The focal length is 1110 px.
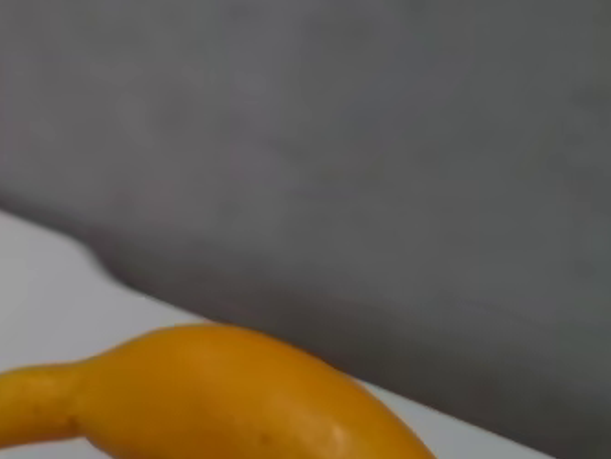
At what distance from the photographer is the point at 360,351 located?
2.105ft

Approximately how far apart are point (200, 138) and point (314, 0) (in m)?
0.114

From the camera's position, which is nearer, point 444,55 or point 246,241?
point 444,55

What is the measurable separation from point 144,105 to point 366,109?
132 mm

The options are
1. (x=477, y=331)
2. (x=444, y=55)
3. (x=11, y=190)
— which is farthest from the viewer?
(x=11, y=190)

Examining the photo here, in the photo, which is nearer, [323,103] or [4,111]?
[323,103]

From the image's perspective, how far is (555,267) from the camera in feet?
1.816

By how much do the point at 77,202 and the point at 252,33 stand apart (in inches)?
7.26

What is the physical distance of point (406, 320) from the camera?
2.016 feet

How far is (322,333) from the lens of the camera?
0.650 metres

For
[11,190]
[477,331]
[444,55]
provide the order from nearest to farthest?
[444,55] → [477,331] → [11,190]

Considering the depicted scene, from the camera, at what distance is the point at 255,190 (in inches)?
24.22

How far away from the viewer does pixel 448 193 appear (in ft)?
1.850

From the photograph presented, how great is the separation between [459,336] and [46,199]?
0.891ft

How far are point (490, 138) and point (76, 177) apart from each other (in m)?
0.261

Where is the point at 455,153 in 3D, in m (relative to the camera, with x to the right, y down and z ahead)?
(0.073, -0.037, 0.551)

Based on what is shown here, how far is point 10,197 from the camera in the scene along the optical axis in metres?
0.704

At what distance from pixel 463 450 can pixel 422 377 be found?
8.6 centimetres

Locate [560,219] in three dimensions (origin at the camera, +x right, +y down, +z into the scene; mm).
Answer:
(120, -4, 540)

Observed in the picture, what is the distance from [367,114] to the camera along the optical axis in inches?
22.09

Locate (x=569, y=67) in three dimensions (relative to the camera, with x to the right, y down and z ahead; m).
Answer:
(0.115, -0.071, 0.505)

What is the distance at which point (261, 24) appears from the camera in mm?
554

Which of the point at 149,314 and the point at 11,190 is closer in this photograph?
the point at 149,314
